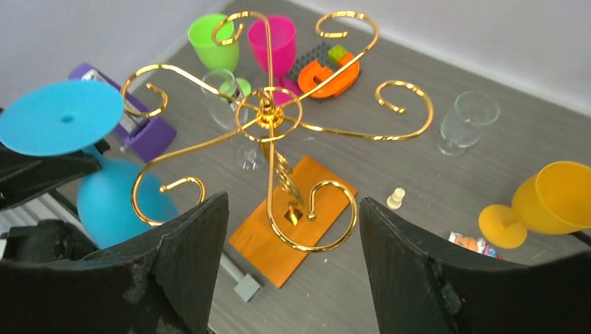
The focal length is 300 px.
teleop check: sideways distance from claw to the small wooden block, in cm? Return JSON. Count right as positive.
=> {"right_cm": -3.2}
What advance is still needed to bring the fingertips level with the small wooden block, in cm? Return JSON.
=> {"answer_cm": 11.7}
